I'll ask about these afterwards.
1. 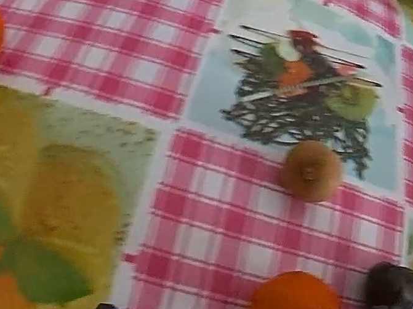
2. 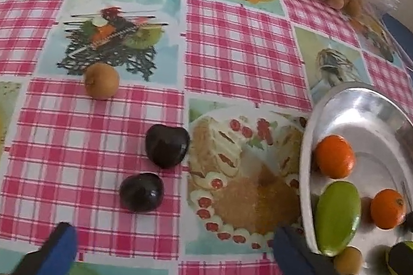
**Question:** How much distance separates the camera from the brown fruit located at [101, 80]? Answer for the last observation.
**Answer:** The brown fruit located at [101, 80] is at a depth of 0.168 m.

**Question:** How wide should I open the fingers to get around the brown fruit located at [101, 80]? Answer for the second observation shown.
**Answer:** The real width of the brown fruit located at [101, 80] is roughly 0.025 m.

